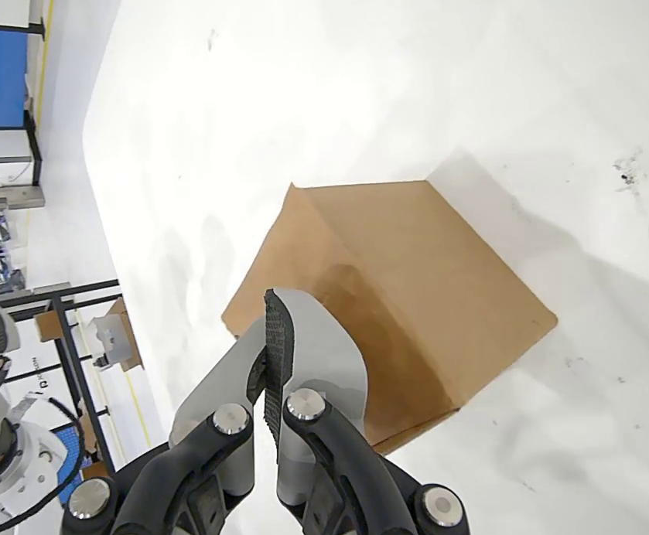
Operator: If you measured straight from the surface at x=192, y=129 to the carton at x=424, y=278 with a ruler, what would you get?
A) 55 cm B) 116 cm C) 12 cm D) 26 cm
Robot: D
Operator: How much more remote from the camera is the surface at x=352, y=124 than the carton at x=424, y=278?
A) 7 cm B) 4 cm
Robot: A
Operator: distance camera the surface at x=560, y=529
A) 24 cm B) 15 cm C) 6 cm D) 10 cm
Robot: B
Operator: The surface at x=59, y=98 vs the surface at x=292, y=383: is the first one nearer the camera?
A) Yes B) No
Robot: B
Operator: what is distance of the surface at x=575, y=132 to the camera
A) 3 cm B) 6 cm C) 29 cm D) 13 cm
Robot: D
